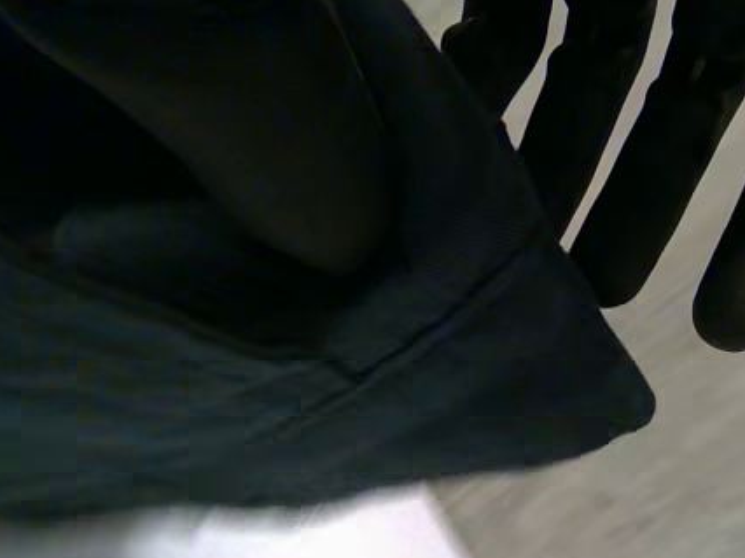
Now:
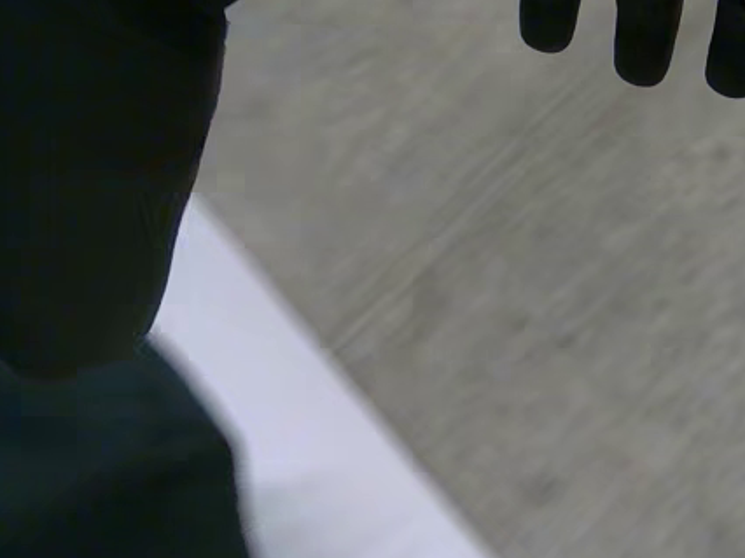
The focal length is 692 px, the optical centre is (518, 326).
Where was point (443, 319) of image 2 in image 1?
[538, 489]
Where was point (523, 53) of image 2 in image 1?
hidden
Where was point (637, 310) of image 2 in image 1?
[712, 502]
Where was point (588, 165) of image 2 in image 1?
[674, 365]
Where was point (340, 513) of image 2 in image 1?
out of view
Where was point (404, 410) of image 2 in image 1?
out of view
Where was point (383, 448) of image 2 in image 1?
out of view
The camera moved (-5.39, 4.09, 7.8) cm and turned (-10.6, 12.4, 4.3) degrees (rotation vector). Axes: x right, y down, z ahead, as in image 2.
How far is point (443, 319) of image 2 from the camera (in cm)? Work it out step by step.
In image 1: (538, 489)
Lens distortion: small
Without the rotation = (538, 489) rotated by (10.6, -12.4, -4.3) degrees = (395, 363)
Parallax in x = 395 - 443 = -48 px
Pixels from centre = 395 - 518 = -123 px
Depth = (focal length · move right - pixels from centre · move ahead) / parallax = (692 · (-5.39) - (-123) · 7.8) / (-48) = (-3729.88 - (-959.4)) / (-48) = -2770.48 / (-48) = 57.7 cm
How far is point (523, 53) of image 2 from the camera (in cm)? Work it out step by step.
In image 1: hidden, so can't triangulate
Depth by eye ≈ 55.6 cm
